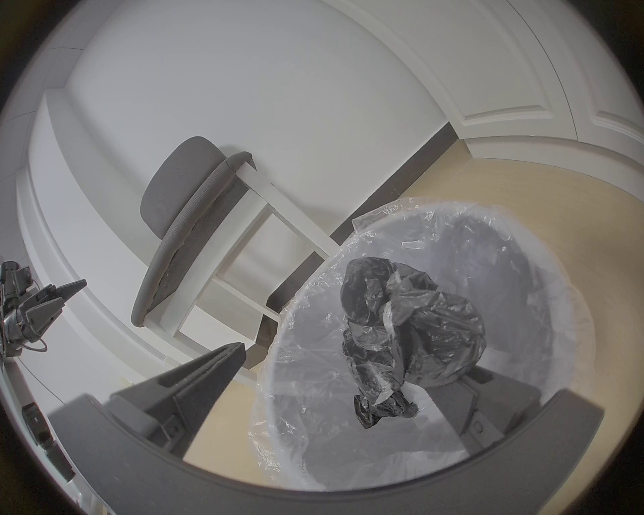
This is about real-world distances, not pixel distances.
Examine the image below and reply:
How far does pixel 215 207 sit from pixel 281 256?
1.800 ft

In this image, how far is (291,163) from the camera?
62.5 centimetres

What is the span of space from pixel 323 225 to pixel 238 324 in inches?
21.39

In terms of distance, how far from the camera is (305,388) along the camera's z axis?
0.14 meters

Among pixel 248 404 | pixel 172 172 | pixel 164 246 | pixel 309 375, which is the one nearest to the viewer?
pixel 309 375

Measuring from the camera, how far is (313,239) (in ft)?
0.97

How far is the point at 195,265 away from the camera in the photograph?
242mm

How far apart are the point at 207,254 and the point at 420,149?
858 millimetres

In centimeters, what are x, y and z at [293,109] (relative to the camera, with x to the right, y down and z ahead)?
(-10.9, -56.6, 53.0)

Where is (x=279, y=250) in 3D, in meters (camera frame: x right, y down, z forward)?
(-0.189, -0.035, 0.769)

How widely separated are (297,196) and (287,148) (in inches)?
7.78

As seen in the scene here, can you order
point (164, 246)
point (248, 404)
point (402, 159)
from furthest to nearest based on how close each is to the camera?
point (402, 159), point (248, 404), point (164, 246)

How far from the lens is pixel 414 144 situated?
0.61 m

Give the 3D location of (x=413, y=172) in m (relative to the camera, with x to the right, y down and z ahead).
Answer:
(0.403, -0.379, 0.666)

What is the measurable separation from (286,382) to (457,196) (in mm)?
608

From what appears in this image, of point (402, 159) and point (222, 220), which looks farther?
point (402, 159)

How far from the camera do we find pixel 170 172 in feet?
1.50

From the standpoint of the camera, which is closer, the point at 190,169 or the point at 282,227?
the point at 190,169

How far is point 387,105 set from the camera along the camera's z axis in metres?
0.54

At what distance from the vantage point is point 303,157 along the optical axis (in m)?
0.62

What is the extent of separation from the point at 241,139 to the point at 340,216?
51.5 centimetres

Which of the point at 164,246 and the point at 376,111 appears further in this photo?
the point at 376,111

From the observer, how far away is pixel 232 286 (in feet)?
2.03
